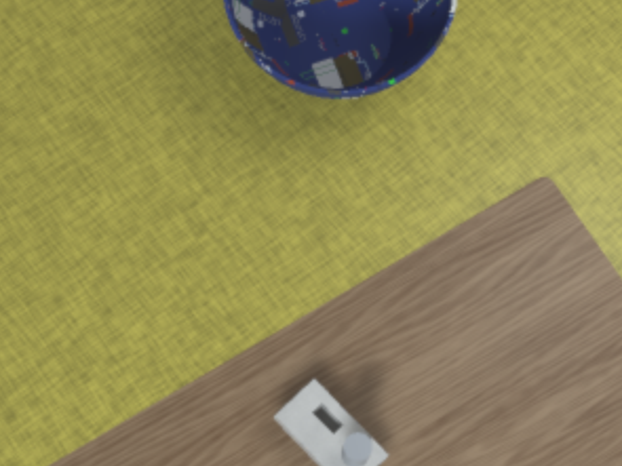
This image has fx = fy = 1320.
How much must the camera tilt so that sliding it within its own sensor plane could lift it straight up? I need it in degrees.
72°
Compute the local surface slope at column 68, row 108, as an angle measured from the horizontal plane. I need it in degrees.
0°
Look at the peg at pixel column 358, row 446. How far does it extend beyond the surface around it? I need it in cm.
3.4 cm
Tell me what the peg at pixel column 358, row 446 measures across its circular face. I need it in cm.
2.0 cm
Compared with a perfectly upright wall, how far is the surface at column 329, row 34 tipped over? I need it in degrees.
90°
